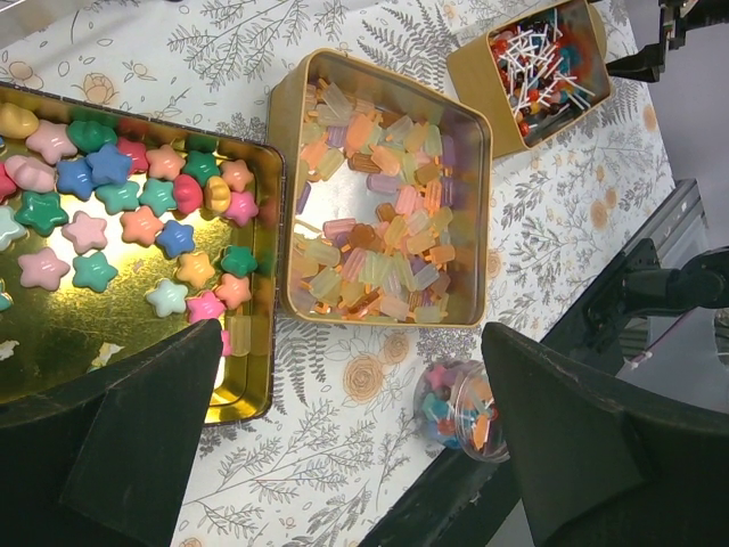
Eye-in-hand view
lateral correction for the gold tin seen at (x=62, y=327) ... left
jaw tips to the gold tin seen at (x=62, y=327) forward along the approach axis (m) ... 0.058
